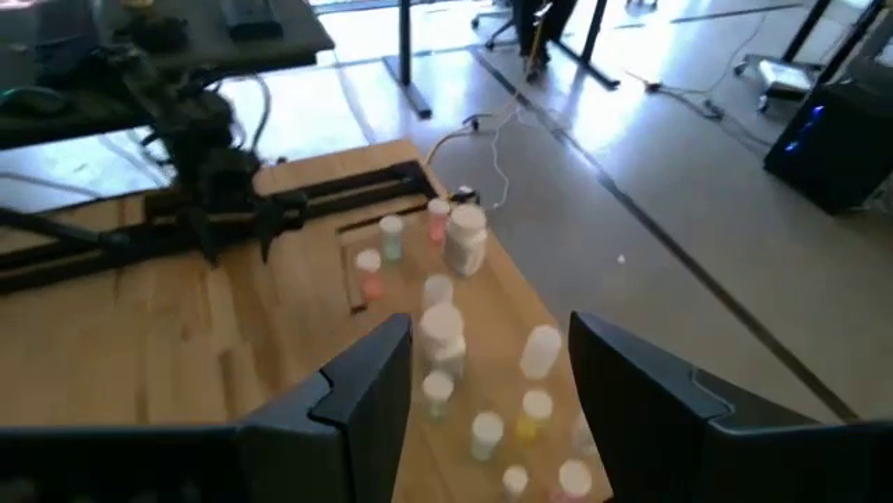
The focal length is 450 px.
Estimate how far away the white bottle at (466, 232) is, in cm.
56.6
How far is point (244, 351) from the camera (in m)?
0.64
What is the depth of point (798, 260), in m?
2.03
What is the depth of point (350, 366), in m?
0.07
